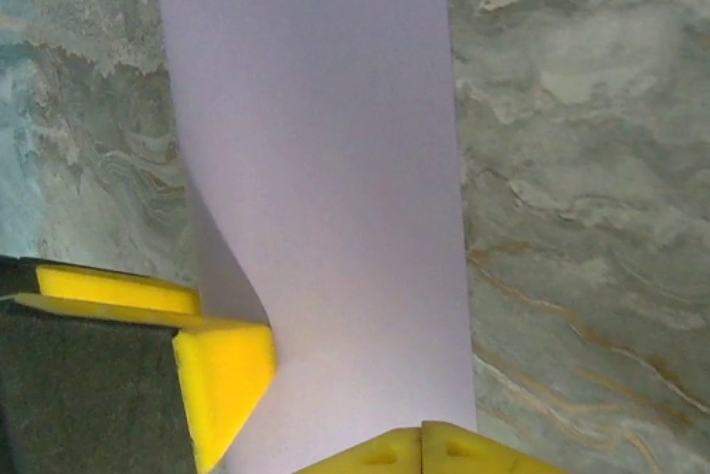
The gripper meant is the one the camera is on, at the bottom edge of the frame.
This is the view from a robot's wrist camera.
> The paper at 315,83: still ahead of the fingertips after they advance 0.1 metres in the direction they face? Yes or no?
no
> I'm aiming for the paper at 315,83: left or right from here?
left
